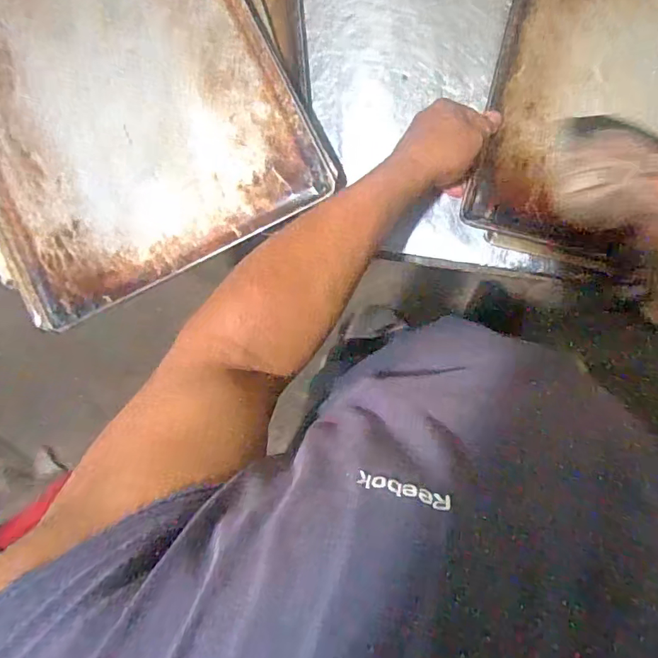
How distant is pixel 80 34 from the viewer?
0.49 metres

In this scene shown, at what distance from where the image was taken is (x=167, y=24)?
0.48 meters

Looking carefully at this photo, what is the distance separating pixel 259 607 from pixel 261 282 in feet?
0.69

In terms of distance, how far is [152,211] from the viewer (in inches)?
19.59

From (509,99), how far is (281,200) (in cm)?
25.6

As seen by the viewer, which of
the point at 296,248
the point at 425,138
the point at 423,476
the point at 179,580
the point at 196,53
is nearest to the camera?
the point at 179,580

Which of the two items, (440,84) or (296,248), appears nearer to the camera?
(296,248)

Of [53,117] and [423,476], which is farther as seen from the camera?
[53,117]

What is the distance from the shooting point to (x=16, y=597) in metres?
0.18

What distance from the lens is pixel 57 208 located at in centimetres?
51.1

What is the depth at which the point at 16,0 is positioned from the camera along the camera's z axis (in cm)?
49.1

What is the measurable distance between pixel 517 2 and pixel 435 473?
47.1 cm

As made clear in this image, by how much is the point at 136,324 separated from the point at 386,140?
32.2 centimetres

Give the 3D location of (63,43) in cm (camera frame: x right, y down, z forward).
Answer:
(-28.7, -31.0, 49.7)

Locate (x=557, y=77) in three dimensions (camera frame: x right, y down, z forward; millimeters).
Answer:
(233, -258, 454)

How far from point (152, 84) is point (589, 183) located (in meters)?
0.45

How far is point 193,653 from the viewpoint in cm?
16.6

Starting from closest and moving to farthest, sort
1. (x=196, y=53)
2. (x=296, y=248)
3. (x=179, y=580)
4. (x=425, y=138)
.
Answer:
1. (x=179, y=580)
2. (x=296, y=248)
3. (x=425, y=138)
4. (x=196, y=53)

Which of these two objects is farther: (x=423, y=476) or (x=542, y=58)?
(x=542, y=58)

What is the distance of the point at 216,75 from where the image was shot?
0.47 metres

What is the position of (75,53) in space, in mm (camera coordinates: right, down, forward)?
(-274, -300, 498)

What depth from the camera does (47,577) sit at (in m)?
0.19

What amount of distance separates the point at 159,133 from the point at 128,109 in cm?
4.4
